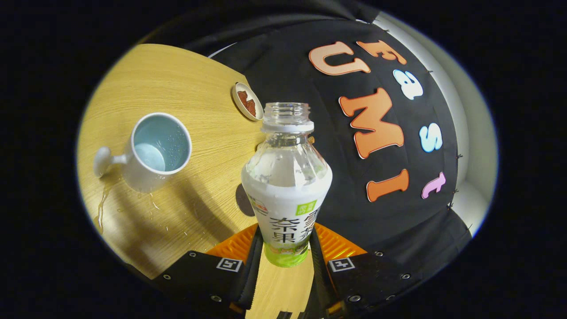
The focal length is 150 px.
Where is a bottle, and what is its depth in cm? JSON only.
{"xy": [286, 176], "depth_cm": 7.7}
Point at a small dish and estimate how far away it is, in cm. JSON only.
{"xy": [257, 118], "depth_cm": 62.5}
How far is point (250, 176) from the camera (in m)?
0.083
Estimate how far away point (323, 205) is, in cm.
76.9
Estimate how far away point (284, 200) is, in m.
0.076
